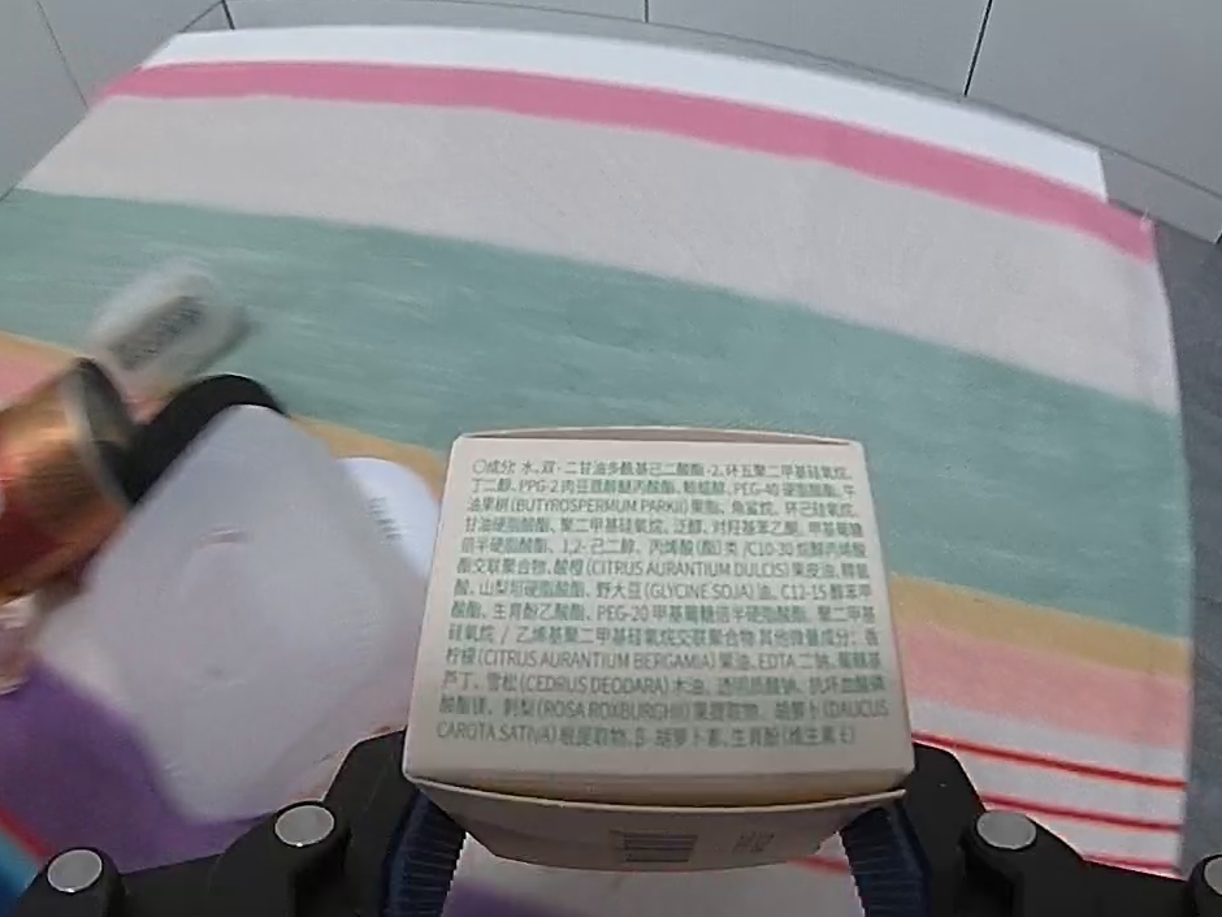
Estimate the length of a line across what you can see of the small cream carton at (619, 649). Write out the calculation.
Physical span ≈ 5.2 cm
Endpoints: (419, 649), (896, 649)
Apparent span = 896 − 419 = 477 px
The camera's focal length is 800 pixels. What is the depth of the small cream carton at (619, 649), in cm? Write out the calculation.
Depth = focal length × physical span / apparent span = 800 × 5.2 / 477 = 8.7 cm
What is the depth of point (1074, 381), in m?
0.243
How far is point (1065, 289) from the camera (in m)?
0.265
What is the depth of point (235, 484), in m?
0.171
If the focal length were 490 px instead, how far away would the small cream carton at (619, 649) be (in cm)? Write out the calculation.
Depth = focal length × physical span / apparent span = 490 × 5.2 / 477 = 5.3 cm
